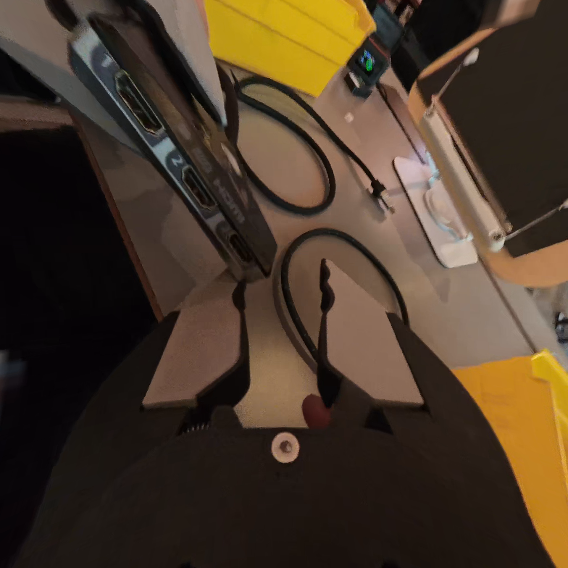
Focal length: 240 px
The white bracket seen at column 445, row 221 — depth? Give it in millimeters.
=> about 444 millimeters
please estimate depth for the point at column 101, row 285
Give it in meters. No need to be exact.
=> about 0.28 meters
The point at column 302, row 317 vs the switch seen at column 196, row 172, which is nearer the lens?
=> the switch seen at column 196, row 172
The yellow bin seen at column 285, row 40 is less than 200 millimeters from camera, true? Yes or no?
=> no
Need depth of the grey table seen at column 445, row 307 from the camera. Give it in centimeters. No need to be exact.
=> about 36 centimeters
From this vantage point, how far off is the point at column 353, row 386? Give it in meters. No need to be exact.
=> about 0.07 meters
